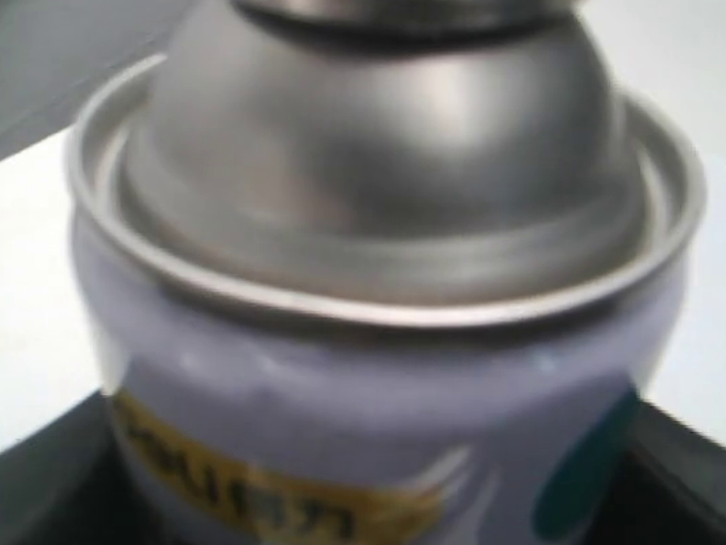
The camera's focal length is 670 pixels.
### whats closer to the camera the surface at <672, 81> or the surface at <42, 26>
The surface at <672, 81>.

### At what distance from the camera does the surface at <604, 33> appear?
About 0.424 metres.

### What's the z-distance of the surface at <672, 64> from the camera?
About 0.400 metres.

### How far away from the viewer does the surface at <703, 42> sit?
About 0.406 metres.

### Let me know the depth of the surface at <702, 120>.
About 0.373 metres.

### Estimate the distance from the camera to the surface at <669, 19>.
About 0.422 metres.

